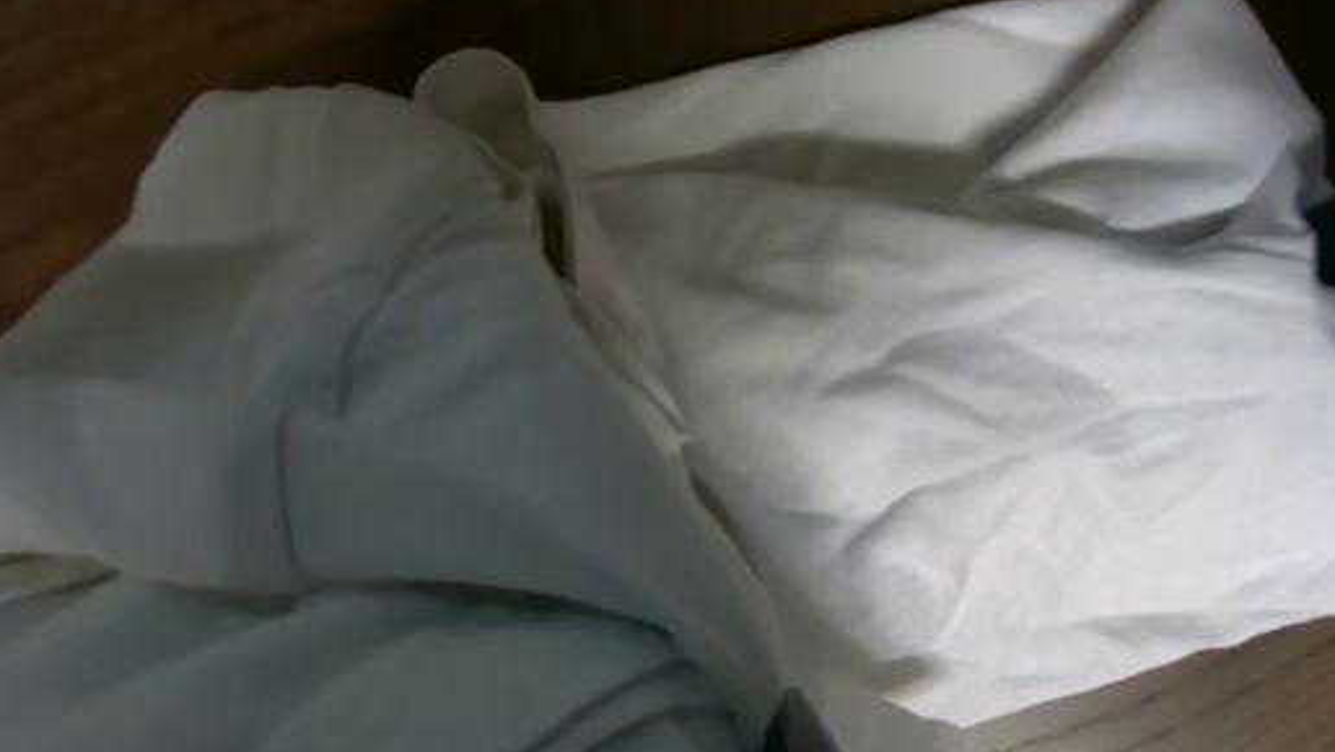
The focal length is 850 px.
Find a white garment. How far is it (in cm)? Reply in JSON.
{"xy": [1017, 379], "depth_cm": 20.2}
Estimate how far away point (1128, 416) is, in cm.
20.5
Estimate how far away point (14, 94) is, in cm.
22.8
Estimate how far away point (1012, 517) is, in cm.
20.4
